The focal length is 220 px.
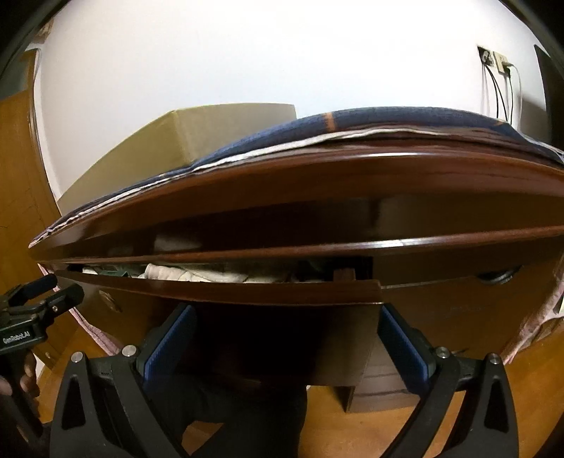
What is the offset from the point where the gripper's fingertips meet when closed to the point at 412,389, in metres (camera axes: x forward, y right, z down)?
(-0.070, 0.049, 0.023)

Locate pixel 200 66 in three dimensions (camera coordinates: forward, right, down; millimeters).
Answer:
(439, -246, -501)

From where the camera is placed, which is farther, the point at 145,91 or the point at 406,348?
the point at 145,91

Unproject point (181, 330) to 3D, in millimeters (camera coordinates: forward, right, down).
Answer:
(93, -52, 45)

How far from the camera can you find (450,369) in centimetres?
5.0

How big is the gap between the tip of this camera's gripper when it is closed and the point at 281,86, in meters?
0.552

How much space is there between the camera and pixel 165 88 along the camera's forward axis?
1.577 ft

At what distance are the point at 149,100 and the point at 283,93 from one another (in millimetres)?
459

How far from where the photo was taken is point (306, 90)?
46.4 cm

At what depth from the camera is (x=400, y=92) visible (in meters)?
0.413

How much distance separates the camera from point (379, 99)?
44.1 centimetres

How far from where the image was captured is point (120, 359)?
54mm

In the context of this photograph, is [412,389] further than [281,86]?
No

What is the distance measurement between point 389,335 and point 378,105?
571 millimetres

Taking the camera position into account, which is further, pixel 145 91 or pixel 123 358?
pixel 145 91

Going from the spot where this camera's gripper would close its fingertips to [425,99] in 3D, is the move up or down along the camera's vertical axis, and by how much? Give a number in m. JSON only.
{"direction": "up", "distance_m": 0.414}

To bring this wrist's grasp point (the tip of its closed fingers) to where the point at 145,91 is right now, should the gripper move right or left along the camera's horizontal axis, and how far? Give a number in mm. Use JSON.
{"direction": "left", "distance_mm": 471}

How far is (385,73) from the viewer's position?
391mm

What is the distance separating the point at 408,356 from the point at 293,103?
0.584m

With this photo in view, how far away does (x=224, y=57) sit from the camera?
1.392 feet

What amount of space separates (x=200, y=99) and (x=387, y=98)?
0.523 m

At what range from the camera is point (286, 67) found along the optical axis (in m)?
0.431

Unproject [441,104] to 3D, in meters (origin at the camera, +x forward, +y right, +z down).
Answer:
(0.393, 0.431, -0.375)

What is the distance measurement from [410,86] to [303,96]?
295mm

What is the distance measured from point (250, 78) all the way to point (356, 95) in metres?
0.286
